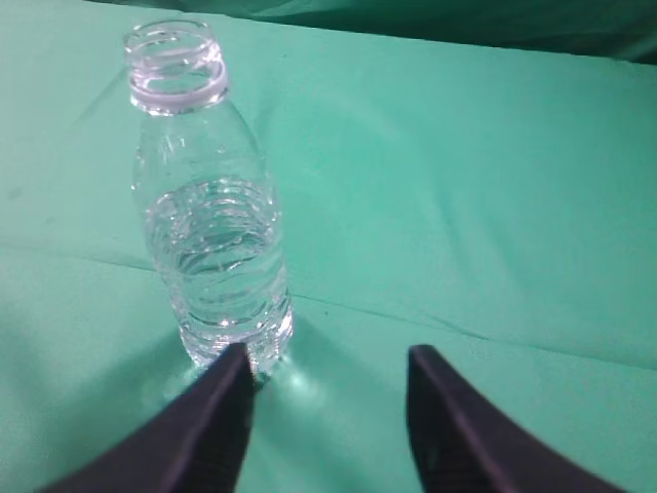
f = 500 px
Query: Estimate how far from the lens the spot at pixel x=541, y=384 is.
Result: Estimated at 265 millimeters.
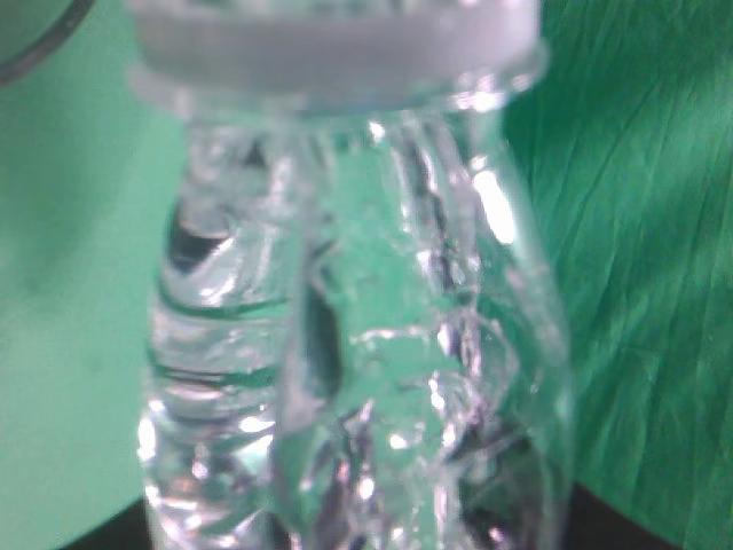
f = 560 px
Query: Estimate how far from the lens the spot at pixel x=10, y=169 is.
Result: Estimated at 152 millimeters.
